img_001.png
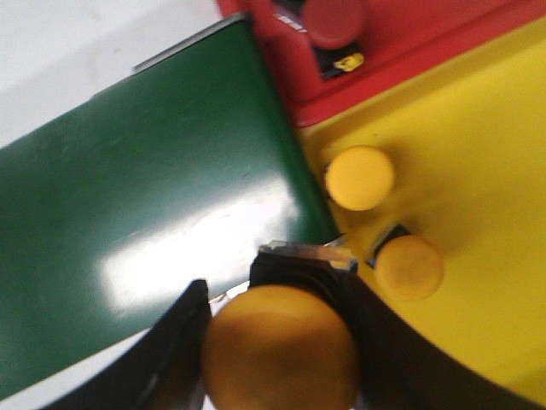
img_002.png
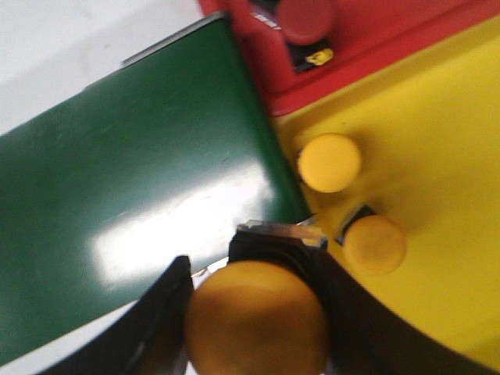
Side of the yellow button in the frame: right.
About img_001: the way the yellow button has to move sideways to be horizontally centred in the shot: left.
